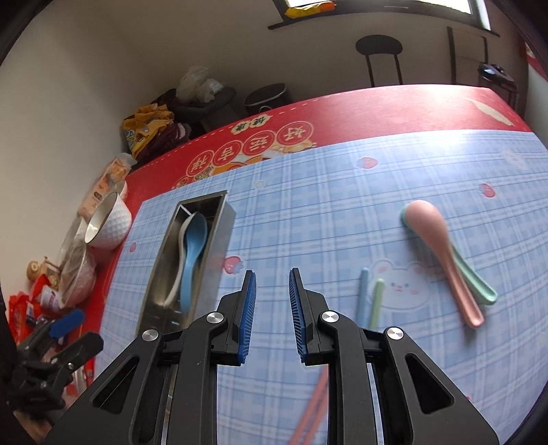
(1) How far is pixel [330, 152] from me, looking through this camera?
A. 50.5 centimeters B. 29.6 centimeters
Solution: B.
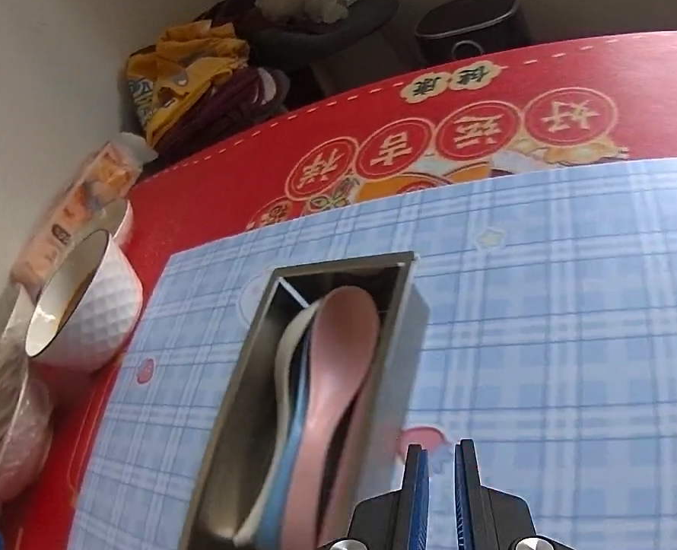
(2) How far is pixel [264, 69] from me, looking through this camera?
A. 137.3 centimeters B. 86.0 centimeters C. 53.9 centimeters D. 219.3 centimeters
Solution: B.
